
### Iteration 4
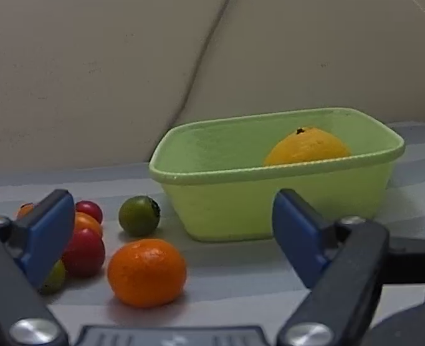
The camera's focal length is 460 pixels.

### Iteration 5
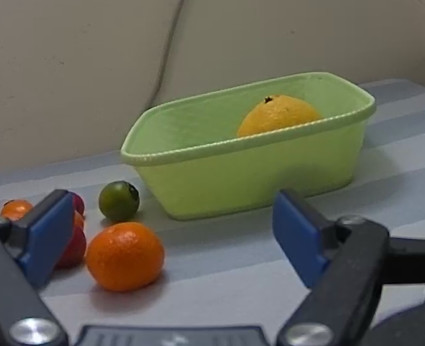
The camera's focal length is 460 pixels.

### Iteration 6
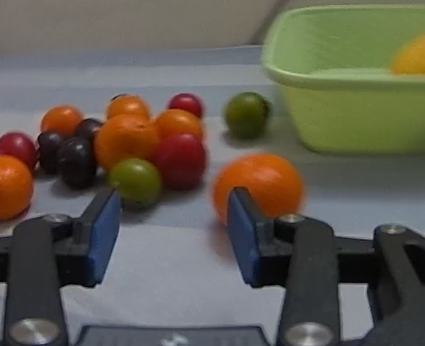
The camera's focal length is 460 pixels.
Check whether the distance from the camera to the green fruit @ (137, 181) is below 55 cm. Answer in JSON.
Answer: {"estimate": true}
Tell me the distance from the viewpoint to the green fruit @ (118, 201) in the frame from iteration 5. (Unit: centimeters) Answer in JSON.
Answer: {"estimate_cm": 33.2}
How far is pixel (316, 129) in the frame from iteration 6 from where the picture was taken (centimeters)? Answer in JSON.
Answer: {"estimate_cm": 25.7}
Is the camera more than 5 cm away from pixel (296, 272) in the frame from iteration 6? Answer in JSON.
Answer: {"estimate": true}
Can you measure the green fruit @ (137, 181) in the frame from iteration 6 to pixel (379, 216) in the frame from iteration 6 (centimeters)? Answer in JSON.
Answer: {"estimate_cm": 12.1}
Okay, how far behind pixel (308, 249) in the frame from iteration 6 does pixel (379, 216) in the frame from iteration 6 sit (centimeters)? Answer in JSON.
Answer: {"estimate_cm": 12.7}
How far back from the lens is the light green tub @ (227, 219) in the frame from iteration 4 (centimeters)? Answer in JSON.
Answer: {"estimate_cm": 30.5}
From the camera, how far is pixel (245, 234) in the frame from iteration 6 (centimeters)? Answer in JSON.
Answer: {"estimate_cm": 11.3}
